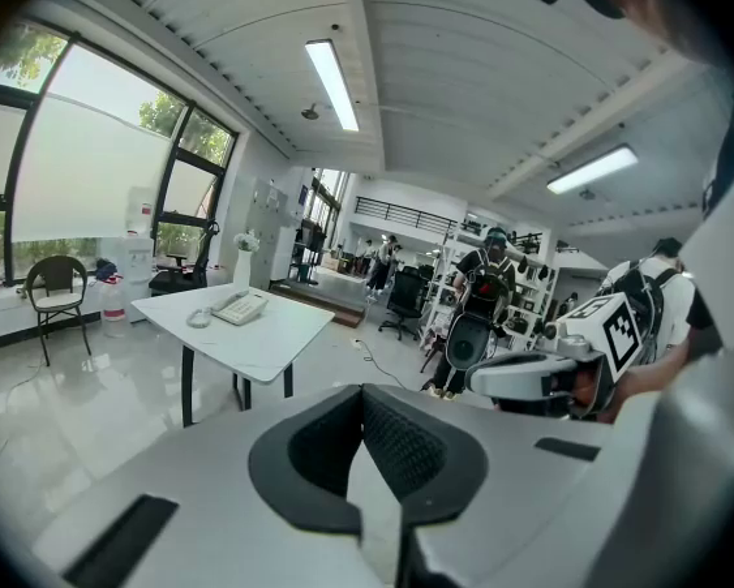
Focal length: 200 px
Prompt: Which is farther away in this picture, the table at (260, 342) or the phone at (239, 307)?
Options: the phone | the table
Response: the phone

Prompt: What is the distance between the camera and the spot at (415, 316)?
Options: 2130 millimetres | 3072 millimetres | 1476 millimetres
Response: 3072 millimetres

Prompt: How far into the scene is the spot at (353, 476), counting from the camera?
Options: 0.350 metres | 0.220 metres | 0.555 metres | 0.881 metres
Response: 0.881 metres

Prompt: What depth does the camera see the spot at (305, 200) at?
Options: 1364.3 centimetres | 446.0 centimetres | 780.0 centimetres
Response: 446.0 centimetres

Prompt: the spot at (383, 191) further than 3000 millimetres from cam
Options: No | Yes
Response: Yes

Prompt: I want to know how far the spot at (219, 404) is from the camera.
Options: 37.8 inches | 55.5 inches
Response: 37.8 inches

